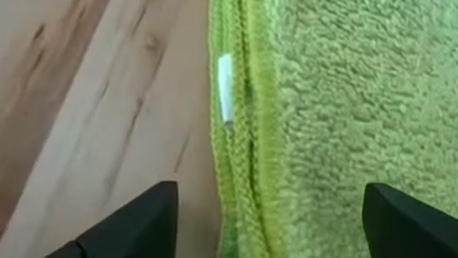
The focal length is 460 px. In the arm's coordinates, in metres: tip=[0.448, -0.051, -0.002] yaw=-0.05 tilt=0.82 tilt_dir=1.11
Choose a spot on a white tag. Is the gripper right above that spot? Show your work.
White tag: at (226, 95)
Spot straight below the gripper: (273, 208)
Gap right in the picture ≈ -0.010 m
Gap up in the picture ≈ 0.030 m
Picture right, in the arm's axes = (cos(yaw), sin(yaw)) = (cos(-0.05), sin(-0.05)) = (0.999, -0.050)
Picture up, in the arm's axes = (-sin(yaw), cos(yaw)) = (0.050, 0.999)
Move = gap right × picture right + gap up × picture up = -0.010 × (0.999, -0.050) + 0.030 × (0.050, 0.999) = (-0.008, 0.030) m
New position = tip + move = (0.448, -0.051) + (-0.008, 0.030) = (0.440, -0.021) m
Distance to move = √((-0.008)² + 0.030²) = 0.031 m
Lined up (within 0.02 m)? 0.031 ≥ 0.02, so no
